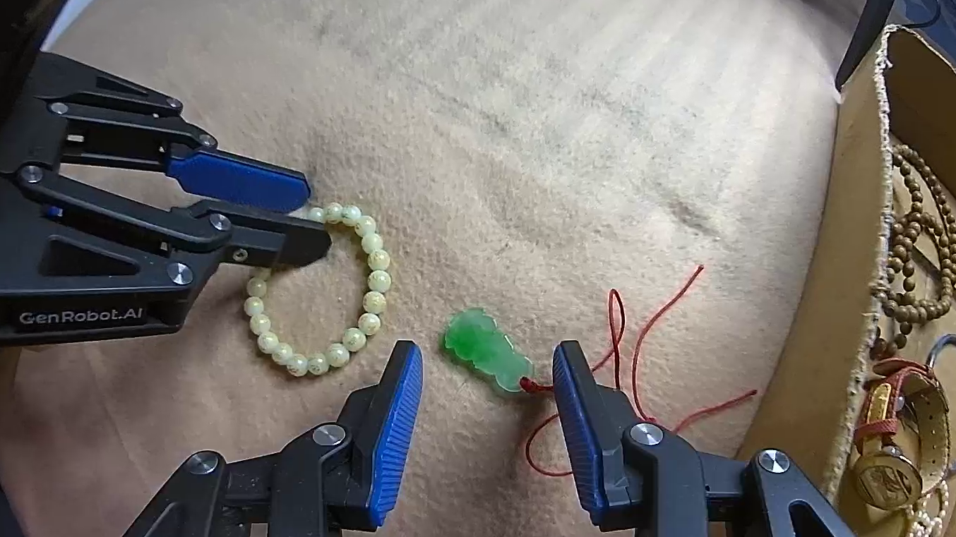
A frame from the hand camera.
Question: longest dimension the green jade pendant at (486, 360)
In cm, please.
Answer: About 3.0 cm

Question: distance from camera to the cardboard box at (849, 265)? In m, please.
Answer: About 0.097 m

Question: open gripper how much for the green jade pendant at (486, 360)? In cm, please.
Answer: About 1.5 cm

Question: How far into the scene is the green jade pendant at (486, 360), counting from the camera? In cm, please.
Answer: About 13.2 cm

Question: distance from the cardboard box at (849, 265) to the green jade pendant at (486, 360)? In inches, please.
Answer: About 4.7 in

